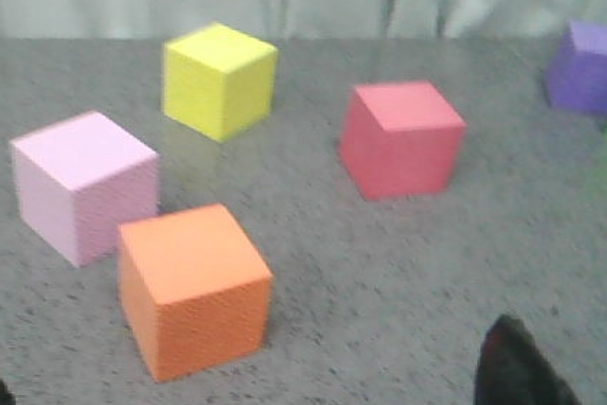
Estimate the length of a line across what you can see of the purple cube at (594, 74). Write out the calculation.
Real size ≈ 7.6 cm
Opposite edges: (587, 113), (605, 26)
Size in the image = √((605 − 587)² + (113 − 26)²) = 89 px
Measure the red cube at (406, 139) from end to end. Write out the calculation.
Real size ≈ 9.1 cm
Opposite edges: (338, 144), (462, 136)
Size in the image = √((462 − 338)² + (144 − 136)²) = 124 px
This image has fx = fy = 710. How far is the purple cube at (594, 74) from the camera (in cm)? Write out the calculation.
Depth = focal length × real size ÷ size in the image = 710 × 7.6 ÷ 89 = 60.6 cm
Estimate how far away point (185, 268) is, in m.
0.340
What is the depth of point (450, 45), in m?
0.715
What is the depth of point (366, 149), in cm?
48.7
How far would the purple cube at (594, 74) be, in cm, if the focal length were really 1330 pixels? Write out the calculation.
Depth = focal length × real size ÷ size in the image = 1330 × 7.6 ÷ 89 = 113.6 cm
